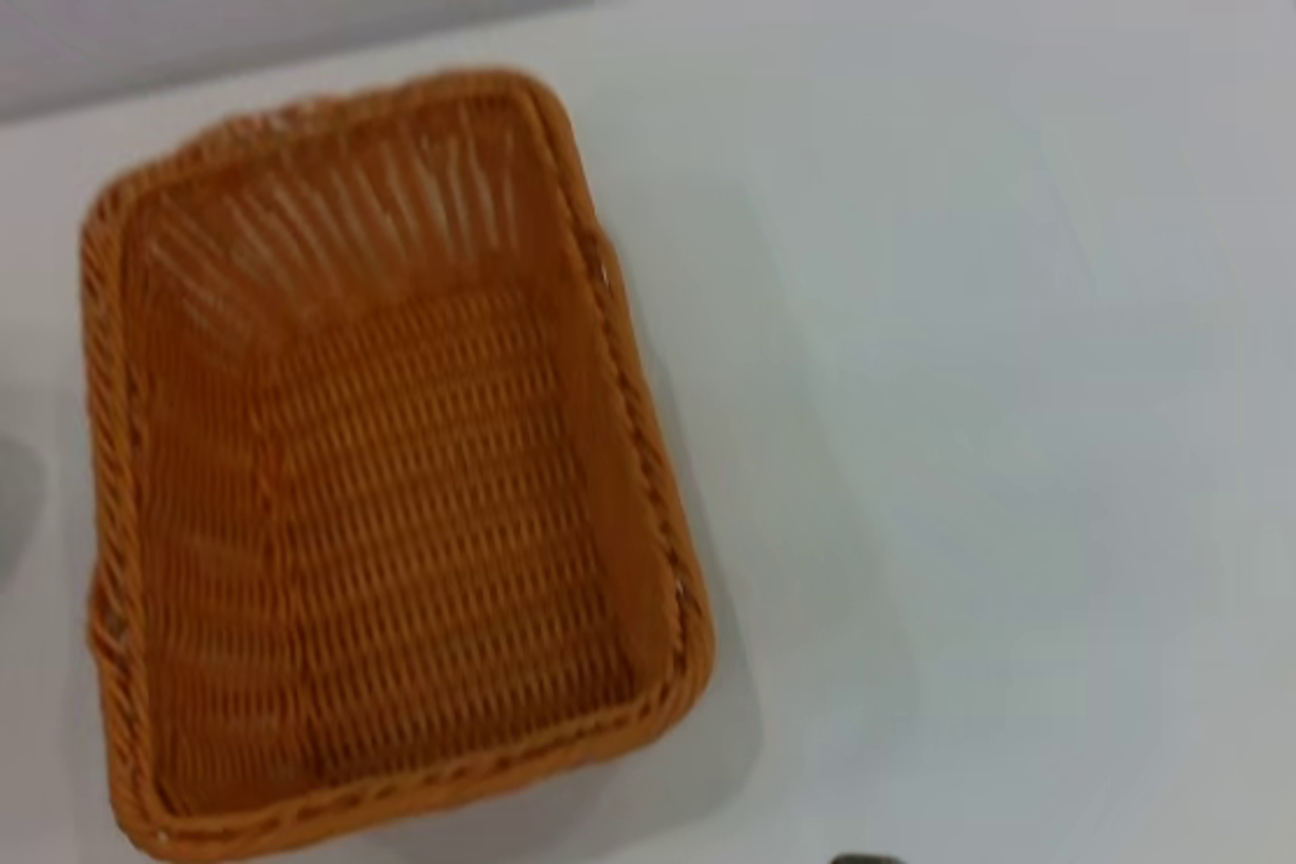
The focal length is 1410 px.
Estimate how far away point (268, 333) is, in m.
0.606
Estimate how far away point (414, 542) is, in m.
0.560
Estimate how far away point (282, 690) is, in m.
0.530
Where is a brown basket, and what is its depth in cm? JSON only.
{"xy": [400, 581], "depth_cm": 55.2}
